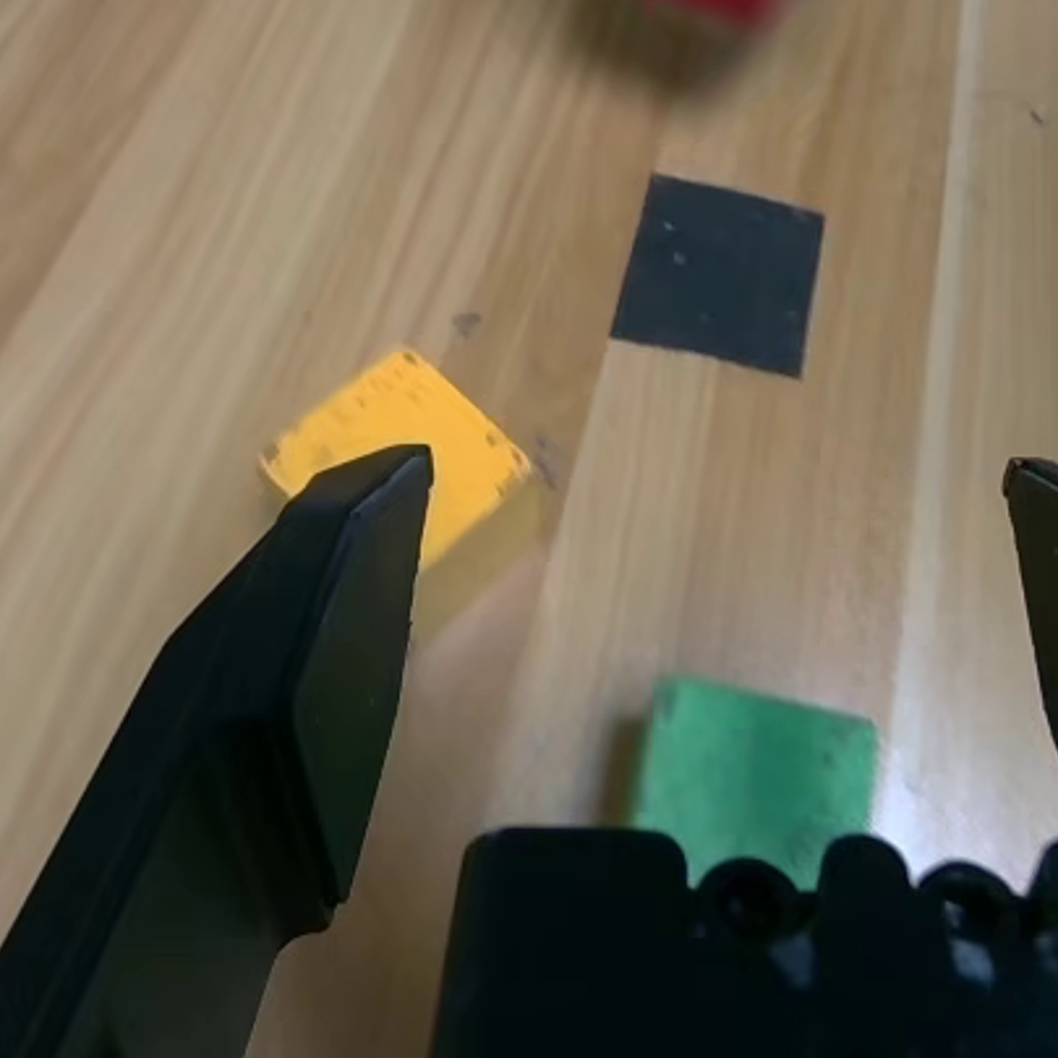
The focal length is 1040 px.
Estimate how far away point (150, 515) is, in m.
0.225
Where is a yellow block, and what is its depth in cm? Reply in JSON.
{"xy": [400, 403], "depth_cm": 20.0}
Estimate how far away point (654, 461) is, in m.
0.241
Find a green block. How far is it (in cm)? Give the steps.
Pixel: (748, 774)
Endpoints: (641, 772), (868, 807)
Size in pixels = √((868 − 641)² + (807 − 772)²) = 230 px
Real size ≈ 3.8 cm
Depth = focal length × real size / size in pixels = 1040 × 3.8 / 230 = 17.2 cm
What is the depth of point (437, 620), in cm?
21.3
